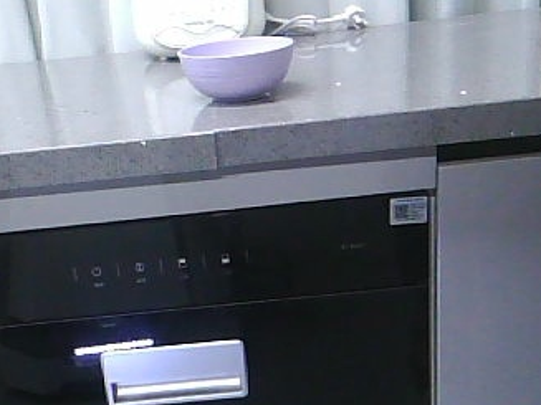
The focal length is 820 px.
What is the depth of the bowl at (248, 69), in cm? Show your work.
True size ≈ 11.9 cm
Edge pixels: (182, 69), (288, 69)
Size in pixels = 288 − 182 = 106 px
Distance from the camera = focal length × true size ÷ size in pixels = 820 × 11.9 ÷ 106 = 92.1 cm
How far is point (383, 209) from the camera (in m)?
0.88
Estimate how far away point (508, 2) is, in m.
1.42
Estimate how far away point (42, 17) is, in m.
1.41
